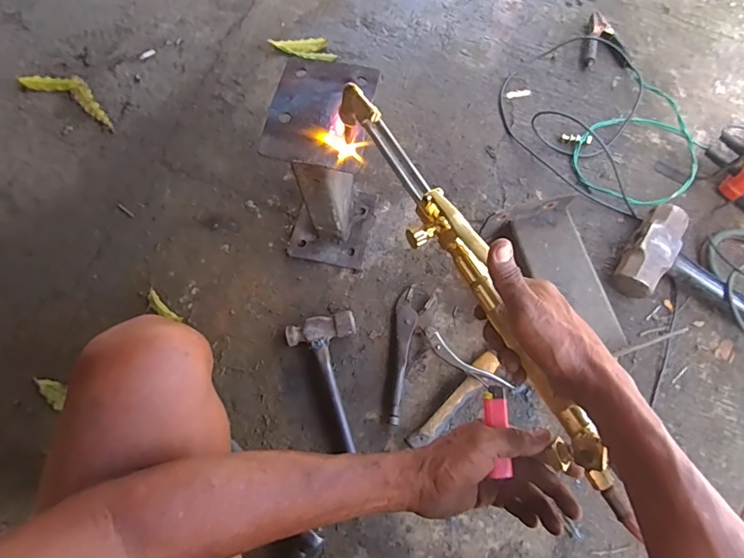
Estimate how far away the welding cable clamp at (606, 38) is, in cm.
96.7
